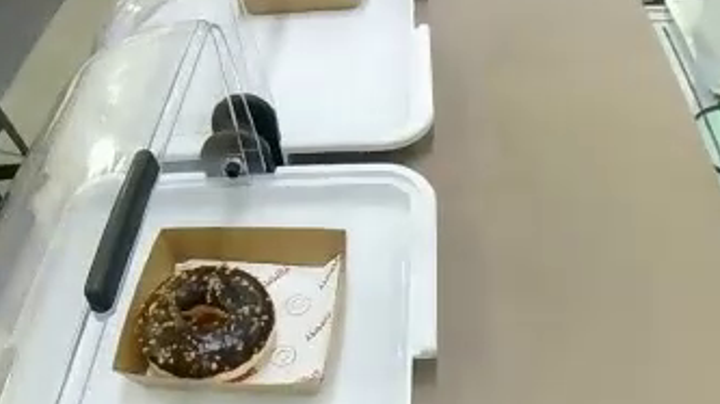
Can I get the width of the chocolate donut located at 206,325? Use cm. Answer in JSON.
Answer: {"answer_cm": 9.2}
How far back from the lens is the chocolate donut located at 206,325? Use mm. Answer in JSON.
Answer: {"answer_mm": 520}
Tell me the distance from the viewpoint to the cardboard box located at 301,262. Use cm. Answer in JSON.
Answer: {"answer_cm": 57.2}
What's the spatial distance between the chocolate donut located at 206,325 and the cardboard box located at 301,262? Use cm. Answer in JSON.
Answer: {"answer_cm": 9.3}
